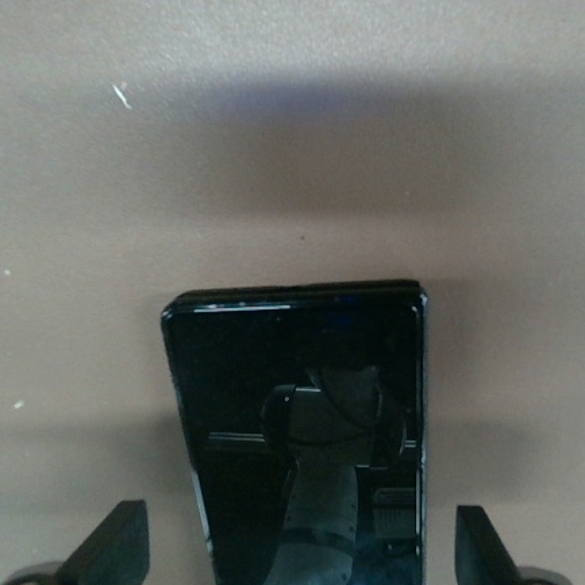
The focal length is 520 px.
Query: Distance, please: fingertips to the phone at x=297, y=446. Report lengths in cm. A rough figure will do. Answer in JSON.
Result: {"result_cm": 3}
